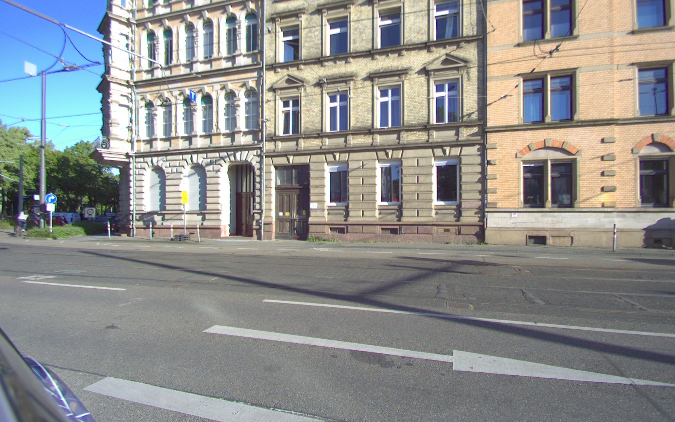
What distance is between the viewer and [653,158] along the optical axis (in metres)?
13.8

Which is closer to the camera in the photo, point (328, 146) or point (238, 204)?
point (328, 146)

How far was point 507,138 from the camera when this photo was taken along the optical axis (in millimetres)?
15131

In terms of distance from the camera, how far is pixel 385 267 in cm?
965

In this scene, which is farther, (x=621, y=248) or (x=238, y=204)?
(x=238, y=204)

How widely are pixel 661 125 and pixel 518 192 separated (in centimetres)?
556

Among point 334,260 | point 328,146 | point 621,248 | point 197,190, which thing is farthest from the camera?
point 197,190

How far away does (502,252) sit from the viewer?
1370cm

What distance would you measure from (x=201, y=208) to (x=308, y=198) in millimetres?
6592

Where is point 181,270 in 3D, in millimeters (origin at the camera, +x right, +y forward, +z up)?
(-3951, 9202, -1557)

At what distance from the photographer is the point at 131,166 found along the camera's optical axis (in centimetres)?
2143

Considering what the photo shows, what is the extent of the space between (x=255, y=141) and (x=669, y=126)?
18174 mm

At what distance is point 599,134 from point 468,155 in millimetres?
4962

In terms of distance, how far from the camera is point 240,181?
20.7 meters

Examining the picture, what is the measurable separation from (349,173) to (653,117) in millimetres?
12265

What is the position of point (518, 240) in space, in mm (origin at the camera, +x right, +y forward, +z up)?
(7879, 14853, -1273)

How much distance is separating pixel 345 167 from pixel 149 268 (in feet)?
34.3

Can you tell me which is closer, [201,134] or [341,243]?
[341,243]

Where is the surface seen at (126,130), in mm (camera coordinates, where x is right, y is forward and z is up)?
(-12750, 21695, 4777)

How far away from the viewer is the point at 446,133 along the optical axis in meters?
16.1

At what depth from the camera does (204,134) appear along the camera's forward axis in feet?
66.9

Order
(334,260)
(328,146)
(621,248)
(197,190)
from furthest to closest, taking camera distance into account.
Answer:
1. (197,190)
2. (328,146)
3. (621,248)
4. (334,260)

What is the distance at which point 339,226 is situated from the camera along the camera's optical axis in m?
17.5
